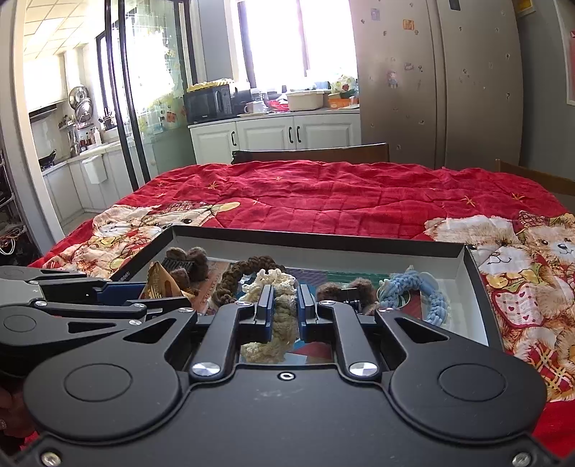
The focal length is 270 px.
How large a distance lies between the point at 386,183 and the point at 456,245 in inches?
10.27

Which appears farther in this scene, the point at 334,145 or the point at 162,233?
the point at 334,145

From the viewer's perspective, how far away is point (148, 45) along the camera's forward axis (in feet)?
5.195

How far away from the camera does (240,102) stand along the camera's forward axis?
190.4cm

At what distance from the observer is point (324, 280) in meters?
0.237

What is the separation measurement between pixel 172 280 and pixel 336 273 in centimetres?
14.4

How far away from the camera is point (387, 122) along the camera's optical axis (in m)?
1.192

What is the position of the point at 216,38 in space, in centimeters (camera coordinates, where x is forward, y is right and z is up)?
(190.6, -62.2, 168.1)

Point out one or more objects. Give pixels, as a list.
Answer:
- cream braided rope ring (284, 316)

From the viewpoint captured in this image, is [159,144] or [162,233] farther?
[159,144]

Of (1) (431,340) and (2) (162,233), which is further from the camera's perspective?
(2) (162,233)

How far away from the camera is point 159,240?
283 mm

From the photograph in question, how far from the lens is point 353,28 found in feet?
3.295

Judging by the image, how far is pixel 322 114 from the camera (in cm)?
162.3

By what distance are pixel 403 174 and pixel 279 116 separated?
1434 millimetres

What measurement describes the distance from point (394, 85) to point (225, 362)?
4.466 feet

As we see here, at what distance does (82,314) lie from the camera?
103 millimetres

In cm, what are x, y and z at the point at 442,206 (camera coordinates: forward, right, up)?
(35.2, 23.3, 3.1)
